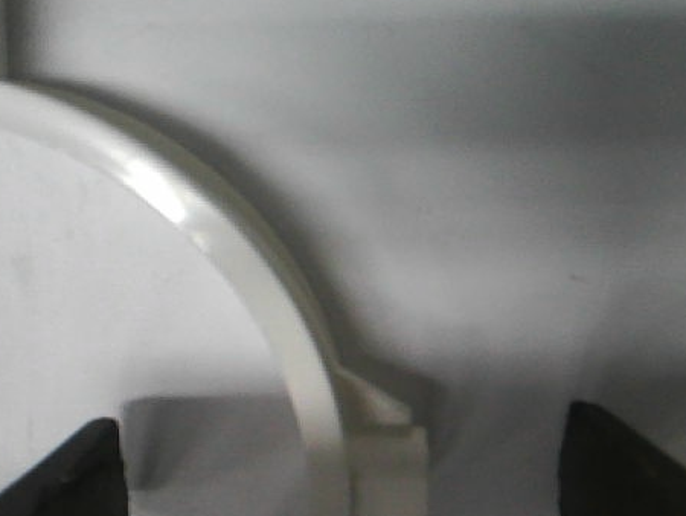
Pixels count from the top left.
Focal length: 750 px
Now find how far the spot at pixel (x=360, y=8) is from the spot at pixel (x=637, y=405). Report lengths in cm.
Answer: 8.1 centimetres.
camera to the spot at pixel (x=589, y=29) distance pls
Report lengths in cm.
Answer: 12.0 centimetres.
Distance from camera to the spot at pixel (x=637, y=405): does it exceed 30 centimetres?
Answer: No.
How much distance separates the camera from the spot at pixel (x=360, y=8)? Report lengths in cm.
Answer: 12.0 centimetres.
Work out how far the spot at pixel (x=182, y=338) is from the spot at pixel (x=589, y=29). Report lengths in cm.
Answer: 8.4 centimetres.
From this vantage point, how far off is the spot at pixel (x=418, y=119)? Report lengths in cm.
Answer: 12.3 centimetres.
